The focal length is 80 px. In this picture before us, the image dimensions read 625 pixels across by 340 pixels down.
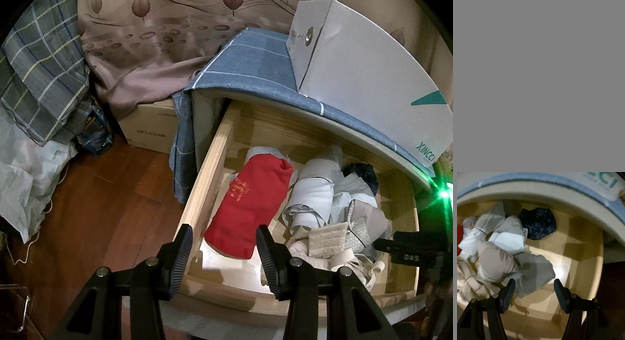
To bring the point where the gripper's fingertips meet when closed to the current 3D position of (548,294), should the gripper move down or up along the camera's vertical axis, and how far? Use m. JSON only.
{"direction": "down", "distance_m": 0.041}

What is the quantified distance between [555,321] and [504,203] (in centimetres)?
30.2

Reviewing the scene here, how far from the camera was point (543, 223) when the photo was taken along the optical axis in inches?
5.84

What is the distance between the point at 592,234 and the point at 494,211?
210 millimetres

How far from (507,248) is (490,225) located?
73mm

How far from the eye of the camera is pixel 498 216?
0.452 feet

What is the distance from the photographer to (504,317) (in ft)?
0.37

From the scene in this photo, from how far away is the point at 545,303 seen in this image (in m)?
0.15

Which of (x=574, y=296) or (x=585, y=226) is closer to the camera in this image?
(x=574, y=296)

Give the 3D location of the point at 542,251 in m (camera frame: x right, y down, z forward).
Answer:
(0.004, -0.010, 0.172)

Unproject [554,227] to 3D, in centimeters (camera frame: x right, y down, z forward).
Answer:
(3.1, -6.2, 16.5)

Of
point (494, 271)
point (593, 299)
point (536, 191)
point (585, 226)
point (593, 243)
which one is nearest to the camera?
point (536, 191)

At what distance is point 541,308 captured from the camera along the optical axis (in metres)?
0.15

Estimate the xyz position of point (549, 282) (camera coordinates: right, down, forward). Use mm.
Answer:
(18, 57, 162)

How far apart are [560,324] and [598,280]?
0.434 feet

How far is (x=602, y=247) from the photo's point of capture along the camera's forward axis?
110 millimetres

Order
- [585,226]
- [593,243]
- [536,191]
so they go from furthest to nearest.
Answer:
[585,226], [593,243], [536,191]

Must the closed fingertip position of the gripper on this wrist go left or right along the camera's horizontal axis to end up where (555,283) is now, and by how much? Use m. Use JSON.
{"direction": "right", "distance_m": 0.030}

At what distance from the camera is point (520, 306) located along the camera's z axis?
0.486 feet

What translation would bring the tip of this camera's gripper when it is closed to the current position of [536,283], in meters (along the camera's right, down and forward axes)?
(0.002, 0.004, 0.001)

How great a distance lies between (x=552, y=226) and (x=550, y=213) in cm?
2.8

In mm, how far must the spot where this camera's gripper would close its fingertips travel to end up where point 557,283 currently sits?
43

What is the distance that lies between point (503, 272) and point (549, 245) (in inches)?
4.47

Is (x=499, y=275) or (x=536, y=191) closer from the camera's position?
(x=536, y=191)

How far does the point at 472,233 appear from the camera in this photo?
4.48 inches

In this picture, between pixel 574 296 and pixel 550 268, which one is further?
pixel 550 268

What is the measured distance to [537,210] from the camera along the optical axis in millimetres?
152
